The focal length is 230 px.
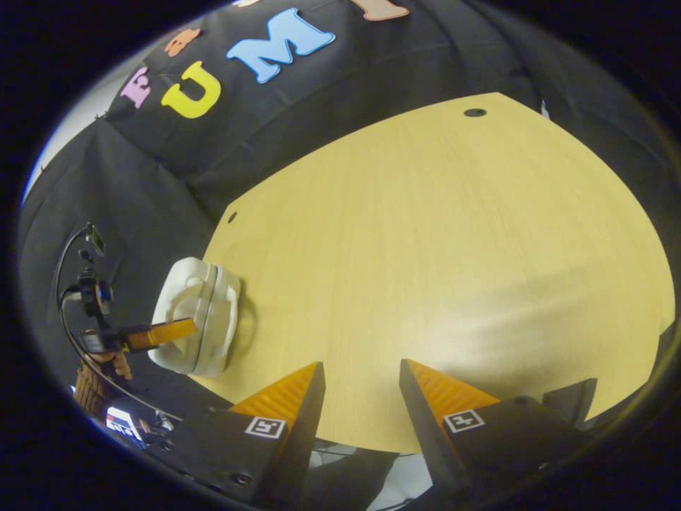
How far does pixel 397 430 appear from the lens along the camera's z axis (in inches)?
6.48

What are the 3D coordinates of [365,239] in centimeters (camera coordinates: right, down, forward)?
(3.7, -2.7, 33.8)

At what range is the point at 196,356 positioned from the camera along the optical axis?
31.0 centimetres

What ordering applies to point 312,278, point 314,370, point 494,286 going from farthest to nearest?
point 312,278 → point 494,286 → point 314,370

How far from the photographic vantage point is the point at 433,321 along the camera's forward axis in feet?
0.71

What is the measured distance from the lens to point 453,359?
18.1 cm

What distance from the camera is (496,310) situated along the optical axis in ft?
0.59

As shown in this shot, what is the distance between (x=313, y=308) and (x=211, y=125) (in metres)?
1.03

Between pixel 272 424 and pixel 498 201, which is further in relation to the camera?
pixel 498 201

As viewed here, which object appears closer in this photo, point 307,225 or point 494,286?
point 494,286

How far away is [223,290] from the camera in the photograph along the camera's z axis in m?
0.39

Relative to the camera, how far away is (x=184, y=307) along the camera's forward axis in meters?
0.32

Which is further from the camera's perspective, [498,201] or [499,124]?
[499,124]

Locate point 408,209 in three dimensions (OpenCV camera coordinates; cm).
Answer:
(10.0, -7.7, 31.9)

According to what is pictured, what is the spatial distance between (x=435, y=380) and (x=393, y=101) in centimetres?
80.5

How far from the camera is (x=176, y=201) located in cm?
103.8

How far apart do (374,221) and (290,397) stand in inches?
11.77

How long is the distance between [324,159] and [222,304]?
49.6cm

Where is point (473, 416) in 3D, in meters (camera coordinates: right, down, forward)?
(0.052, 0.074, 0.058)

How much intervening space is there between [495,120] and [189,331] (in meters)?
0.71

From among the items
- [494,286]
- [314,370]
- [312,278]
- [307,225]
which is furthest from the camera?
[307,225]

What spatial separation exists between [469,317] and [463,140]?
0.35m

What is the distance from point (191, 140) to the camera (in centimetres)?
79.9
